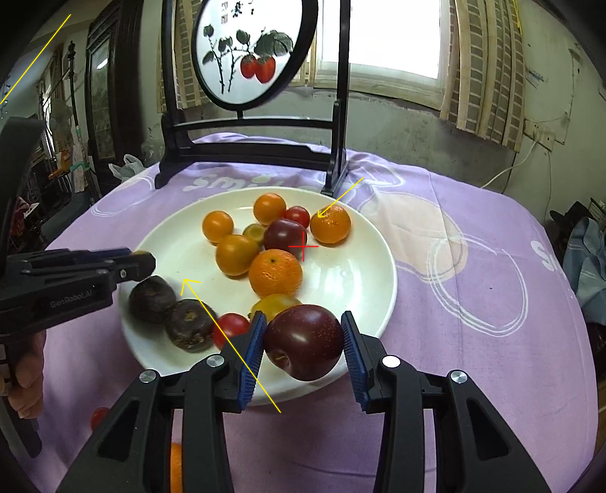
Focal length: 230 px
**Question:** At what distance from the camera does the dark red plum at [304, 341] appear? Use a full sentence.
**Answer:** In camera coordinates, the dark red plum at [304, 341] has a depth of 96mm.

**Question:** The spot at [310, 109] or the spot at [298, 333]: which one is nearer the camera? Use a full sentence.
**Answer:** Depth-wise, of the spot at [310, 109] and the spot at [298, 333], the nearer is the spot at [298, 333].

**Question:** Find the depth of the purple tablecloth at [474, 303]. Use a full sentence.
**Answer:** The z-distance from the camera to the purple tablecloth at [474, 303] is 189mm.

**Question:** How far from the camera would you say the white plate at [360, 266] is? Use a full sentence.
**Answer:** The depth of the white plate at [360, 266] is 222mm.

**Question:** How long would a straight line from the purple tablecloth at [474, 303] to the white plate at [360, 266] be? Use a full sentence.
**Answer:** As the crow flies, the purple tablecloth at [474, 303] to the white plate at [360, 266] is 129mm.

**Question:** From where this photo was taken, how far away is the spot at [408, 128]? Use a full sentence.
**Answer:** The distance between the camera and the spot at [408, 128] comes out to 755mm.

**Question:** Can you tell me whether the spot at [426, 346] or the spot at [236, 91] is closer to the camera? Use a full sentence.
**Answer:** Looking at the spot at [426, 346] and the spot at [236, 91], the camera sits closer to the spot at [426, 346].

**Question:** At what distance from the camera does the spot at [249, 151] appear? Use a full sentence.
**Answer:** From where the picture was taken, the spot at [249, 151] is about 372mm away.

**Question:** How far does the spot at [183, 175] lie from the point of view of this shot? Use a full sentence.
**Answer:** The spot at [183, 175] appears at a camera distance of 416mm.

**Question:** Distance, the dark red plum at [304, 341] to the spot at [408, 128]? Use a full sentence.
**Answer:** The distance separating the dark red plum at [304, 341] and the spot at [408, 128] is roughly 952mm.

